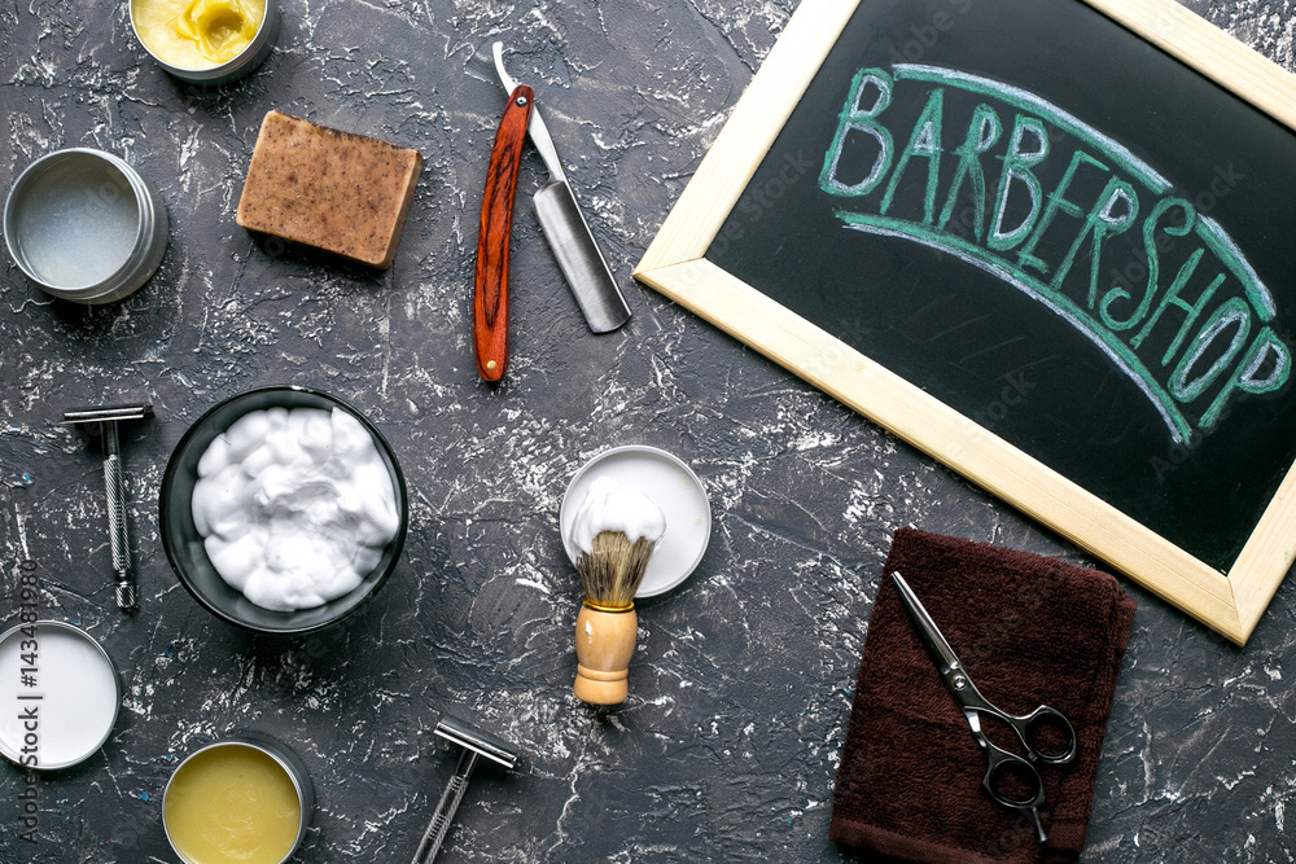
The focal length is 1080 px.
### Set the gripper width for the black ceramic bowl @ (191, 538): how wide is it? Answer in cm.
12cm

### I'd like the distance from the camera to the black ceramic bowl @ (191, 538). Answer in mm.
539mm

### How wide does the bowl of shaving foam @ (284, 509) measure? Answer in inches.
5in

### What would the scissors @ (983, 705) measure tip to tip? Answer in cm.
16cm

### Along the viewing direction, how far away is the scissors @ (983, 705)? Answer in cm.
57cm

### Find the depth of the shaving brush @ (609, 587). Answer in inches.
22in

